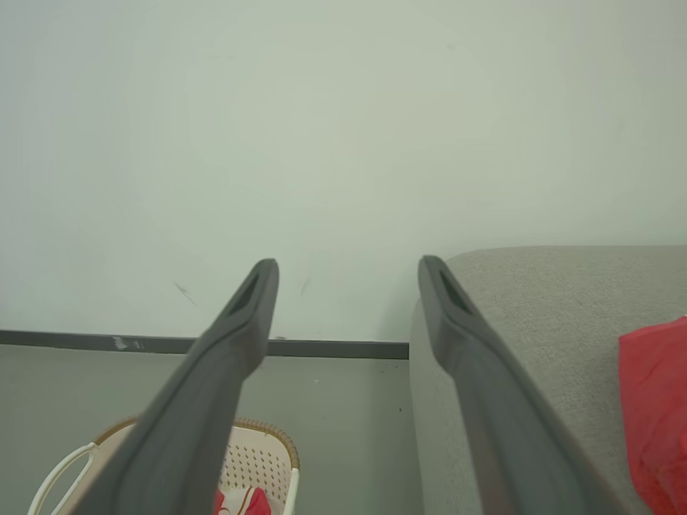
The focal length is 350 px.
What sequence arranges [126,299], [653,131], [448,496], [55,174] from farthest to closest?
1. [126,299]
2. [55,174]
3. [653,131]
4. [448,496]

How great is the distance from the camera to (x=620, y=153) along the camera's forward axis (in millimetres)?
520

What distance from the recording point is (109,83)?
0.52 m

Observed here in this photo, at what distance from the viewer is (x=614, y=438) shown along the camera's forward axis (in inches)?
9.10

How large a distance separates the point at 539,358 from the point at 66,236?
82.0 centimetres

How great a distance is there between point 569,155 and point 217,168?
1.795 feet

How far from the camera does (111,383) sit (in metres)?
0.74

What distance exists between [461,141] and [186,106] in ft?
1.39

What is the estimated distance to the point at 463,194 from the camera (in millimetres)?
572

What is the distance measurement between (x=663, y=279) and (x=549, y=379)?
214 mm

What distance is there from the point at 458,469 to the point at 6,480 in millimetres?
747

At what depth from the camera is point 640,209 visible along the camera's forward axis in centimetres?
56.0

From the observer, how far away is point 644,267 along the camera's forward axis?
407 millimetres

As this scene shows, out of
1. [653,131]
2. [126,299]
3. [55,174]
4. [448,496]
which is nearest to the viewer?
[448,496]

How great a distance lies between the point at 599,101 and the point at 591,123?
0.095 feet

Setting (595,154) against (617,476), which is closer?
(617,476)

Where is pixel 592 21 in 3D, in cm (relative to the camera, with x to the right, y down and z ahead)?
(31.3, -29.6, 43.7)

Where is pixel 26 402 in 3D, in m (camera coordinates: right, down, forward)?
(-0.667, 0.306, 0.694)

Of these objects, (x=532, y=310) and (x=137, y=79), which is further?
(x=137, y=79)

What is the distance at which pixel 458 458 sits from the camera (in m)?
0.30

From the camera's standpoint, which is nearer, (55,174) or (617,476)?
(617,476)

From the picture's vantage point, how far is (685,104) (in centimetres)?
47.7

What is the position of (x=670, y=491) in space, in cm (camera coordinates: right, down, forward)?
(15.8, 11.4, 16.8)
